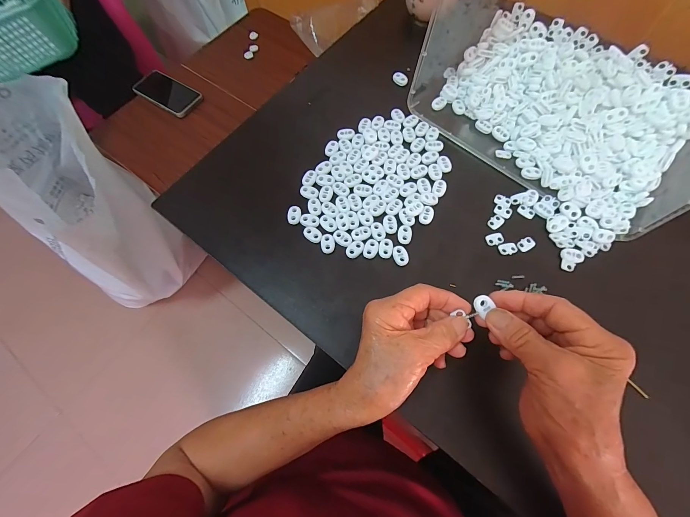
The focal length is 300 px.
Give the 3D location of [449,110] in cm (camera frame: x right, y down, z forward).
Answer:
(13.7, -19.5, 39.2)

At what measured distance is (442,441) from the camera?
0.271m

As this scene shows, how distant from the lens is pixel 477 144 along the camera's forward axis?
0.372 meters

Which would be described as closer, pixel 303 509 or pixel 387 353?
pixel 387 353

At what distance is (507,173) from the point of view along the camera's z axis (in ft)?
1.169

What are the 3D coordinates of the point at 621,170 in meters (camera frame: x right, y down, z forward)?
(0.308, -0.098, 0.331)

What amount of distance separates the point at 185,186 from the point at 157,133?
42.7 centimetres

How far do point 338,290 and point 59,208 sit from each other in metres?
1.031

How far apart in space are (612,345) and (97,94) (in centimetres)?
125.7

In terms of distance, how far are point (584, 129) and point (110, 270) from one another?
3.273ft

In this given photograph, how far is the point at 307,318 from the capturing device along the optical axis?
1.006 feet

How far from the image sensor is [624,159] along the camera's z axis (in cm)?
33.1

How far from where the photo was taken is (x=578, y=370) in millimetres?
189

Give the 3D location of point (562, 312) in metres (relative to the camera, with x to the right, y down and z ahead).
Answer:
(0.154, 0.038, 0.211)

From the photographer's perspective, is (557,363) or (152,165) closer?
(557,363)

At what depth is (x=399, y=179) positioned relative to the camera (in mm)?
357

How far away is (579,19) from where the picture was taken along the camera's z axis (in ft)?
1.531

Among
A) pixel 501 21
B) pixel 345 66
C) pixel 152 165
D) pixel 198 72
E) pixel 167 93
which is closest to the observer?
pixel 501 21

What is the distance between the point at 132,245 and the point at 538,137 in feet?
2.868

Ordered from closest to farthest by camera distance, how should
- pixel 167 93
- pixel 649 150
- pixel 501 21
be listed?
pixel 649 150, pixel 501 21, pixel 167 93

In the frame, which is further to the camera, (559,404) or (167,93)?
(167,93)

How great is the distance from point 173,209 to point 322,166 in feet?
0.620

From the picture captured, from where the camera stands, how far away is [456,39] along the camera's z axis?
40.4 cm
